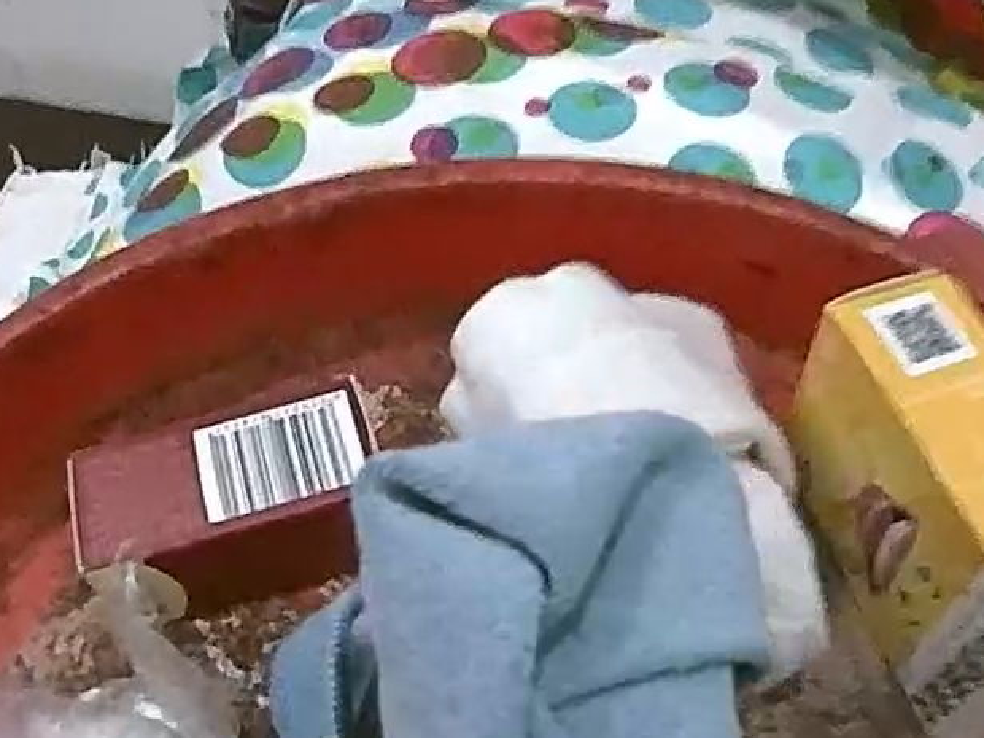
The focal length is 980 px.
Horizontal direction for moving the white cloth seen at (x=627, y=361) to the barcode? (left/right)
Left.

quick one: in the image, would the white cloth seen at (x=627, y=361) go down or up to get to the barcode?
Down.

